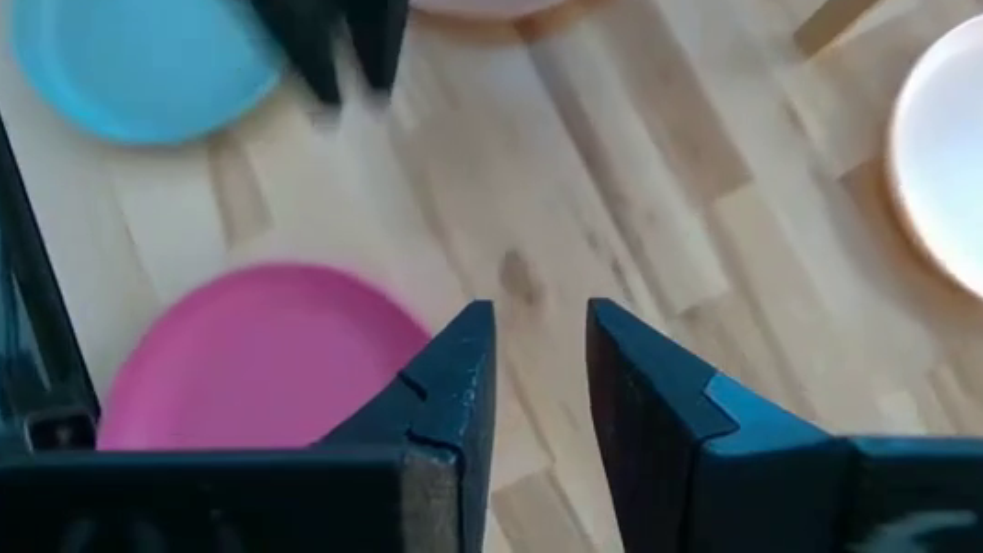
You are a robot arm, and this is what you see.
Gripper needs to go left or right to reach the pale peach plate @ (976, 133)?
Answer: From what I can see, right.
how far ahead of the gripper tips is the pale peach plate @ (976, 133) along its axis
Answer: 25.4 cm more.
